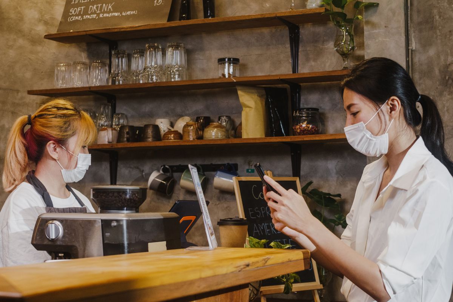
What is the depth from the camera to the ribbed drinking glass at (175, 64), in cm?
350.0
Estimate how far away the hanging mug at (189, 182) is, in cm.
354.7
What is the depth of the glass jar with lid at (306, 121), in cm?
318.9
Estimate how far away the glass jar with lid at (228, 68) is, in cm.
337.1
